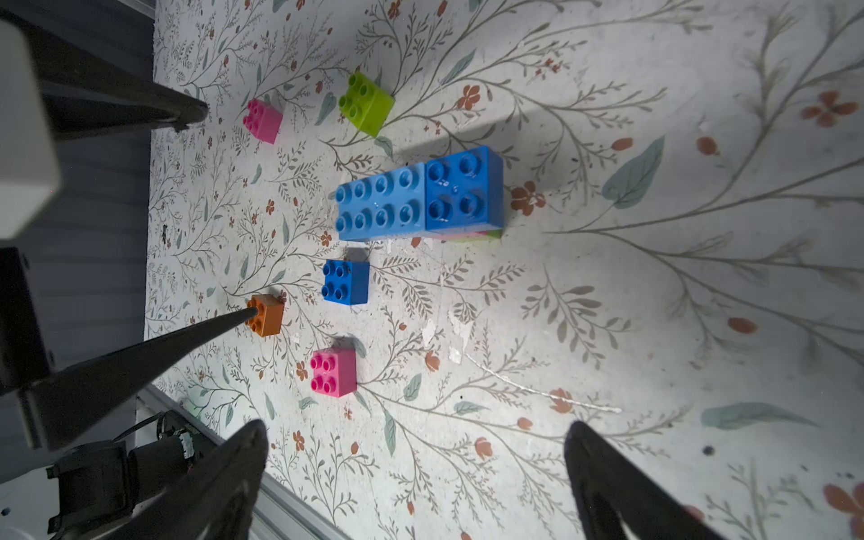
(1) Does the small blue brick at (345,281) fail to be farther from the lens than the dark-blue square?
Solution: No.
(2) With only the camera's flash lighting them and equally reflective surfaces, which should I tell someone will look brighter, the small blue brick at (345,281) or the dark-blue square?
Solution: The dark-blue square.
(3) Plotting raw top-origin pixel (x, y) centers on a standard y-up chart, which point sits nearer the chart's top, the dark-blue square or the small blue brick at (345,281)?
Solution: The small blue brick.
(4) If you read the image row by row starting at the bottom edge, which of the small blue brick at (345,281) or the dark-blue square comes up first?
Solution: The small blue brick.
